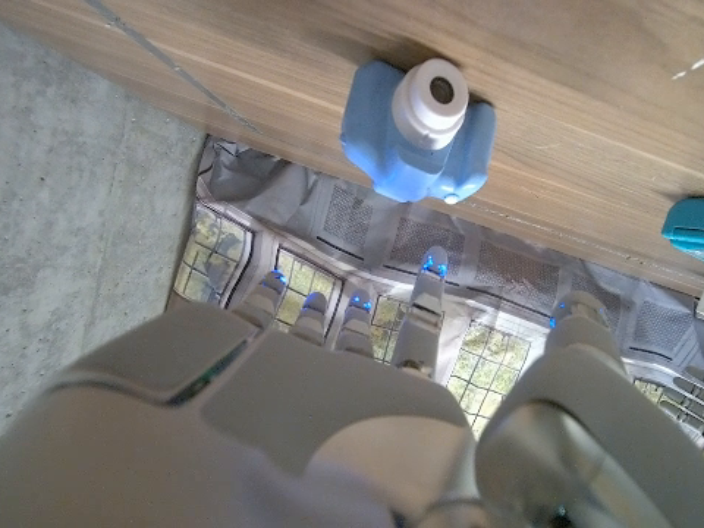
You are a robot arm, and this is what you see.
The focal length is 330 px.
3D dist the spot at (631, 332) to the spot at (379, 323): 0.664 meters
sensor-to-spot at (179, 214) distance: 0.844 meters
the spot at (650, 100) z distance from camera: 0.123 meters
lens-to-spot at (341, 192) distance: 0.801 meters
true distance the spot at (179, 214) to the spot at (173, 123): 0.202 meters
